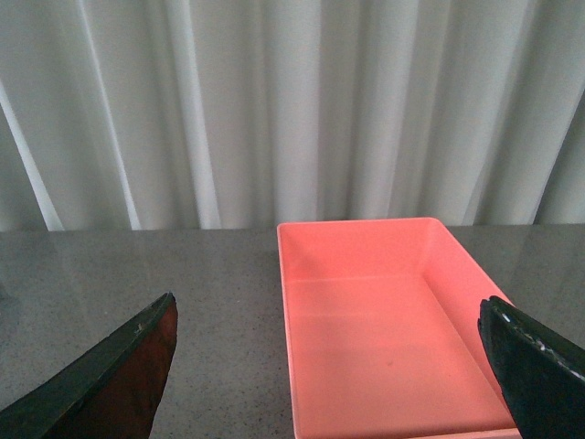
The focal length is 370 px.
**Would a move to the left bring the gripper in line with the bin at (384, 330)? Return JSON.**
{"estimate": false}

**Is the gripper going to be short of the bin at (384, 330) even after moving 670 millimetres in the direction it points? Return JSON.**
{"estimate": false}

